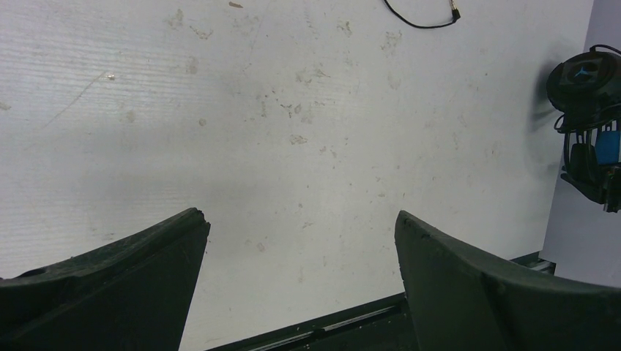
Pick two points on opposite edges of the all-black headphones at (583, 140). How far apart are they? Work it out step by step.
Real size ≈ 23.9 cm
Edges: (583, 53), (583, 194)
Apparent size = 194 - 53 = 141 px
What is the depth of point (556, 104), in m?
0.53
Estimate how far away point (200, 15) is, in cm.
27.3
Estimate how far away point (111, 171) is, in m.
0.26
